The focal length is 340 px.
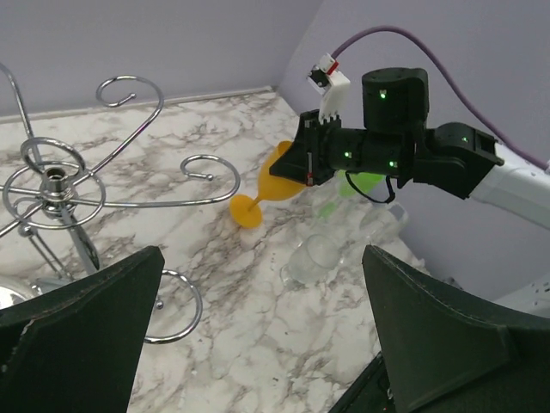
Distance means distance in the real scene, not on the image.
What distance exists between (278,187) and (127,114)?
38.7cm

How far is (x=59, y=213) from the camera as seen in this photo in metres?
0.221

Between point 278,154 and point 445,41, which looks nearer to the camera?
point 278,154

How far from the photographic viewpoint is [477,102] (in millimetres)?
706

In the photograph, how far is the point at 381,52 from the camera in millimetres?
812

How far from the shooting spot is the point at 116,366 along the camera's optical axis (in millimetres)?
107

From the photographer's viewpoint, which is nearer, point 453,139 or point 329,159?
point 453,139

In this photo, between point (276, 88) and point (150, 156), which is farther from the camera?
point (276, 88)

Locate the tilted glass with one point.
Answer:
(273,180)

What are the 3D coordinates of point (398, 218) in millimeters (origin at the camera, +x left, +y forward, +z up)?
(-230, 641, -16)

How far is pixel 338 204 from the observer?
0.843m

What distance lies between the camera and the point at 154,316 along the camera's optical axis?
1.679 feet

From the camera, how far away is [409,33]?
0.748 meters

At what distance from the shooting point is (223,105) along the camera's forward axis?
0.876 m

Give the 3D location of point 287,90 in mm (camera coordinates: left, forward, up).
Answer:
(-30, 1048, 374)

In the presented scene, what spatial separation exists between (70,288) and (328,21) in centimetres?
95.7

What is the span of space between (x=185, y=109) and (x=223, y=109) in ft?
0.349

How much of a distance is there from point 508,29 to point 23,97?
2.935 ft
